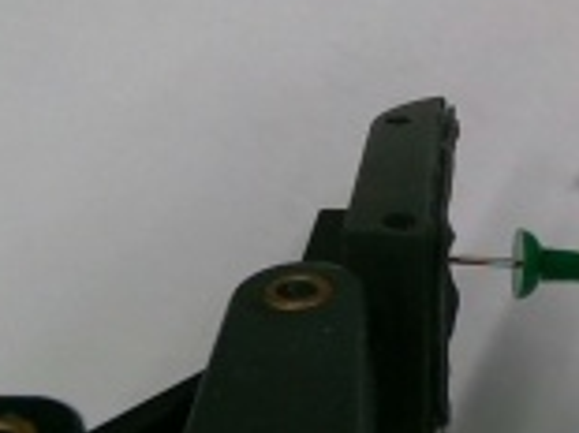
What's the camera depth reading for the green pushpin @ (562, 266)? 10.4 centimeters
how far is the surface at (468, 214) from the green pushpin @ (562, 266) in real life 3.8 centimeters
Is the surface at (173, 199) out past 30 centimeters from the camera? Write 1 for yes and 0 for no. 0
